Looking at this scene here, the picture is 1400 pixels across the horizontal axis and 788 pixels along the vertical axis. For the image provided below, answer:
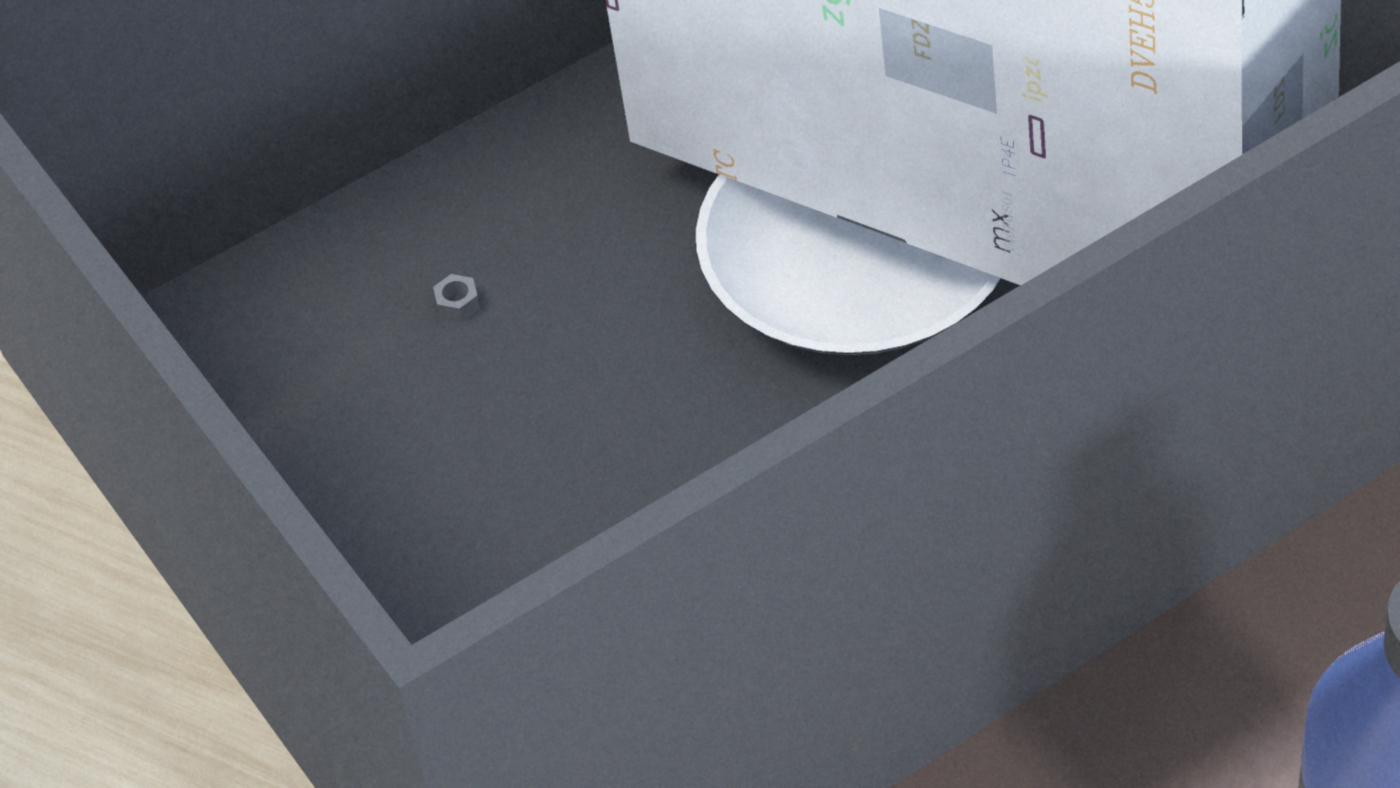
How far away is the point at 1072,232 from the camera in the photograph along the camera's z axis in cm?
95.1

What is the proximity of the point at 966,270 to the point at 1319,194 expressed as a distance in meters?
0.192

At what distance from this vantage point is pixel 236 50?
1.008 metres

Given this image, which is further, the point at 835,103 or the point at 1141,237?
the point at 835,103

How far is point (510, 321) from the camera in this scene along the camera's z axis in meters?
1.034

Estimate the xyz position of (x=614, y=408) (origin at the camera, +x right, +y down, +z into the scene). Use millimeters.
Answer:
(-26, 4, 1008)

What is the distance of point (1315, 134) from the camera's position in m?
0.830

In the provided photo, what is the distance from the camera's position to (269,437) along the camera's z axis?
1.012 meters

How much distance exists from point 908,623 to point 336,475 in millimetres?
217

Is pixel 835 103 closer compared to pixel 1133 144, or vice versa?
pixel 1133 144

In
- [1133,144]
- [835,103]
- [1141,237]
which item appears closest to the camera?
[1141,237]

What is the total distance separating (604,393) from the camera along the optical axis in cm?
101.2

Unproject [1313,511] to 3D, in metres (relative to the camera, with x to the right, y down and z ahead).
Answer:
(0.179, 0.034, 0.961)

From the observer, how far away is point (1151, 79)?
89.1 centimetres

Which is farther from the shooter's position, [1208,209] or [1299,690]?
[1299,690]

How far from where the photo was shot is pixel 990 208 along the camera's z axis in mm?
966

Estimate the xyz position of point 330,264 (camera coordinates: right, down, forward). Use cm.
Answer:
(-11.8, -4.1, 105.5)

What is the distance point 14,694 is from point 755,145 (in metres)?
0.277

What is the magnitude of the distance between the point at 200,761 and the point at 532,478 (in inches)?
5.21

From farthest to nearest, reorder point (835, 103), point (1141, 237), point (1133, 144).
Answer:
point (835, 103) > point (1133, 144) > point (1141, 237)

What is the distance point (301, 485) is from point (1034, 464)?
25.6 cm

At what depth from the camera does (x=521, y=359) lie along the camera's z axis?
1023 millimetres

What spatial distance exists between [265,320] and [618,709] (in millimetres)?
281
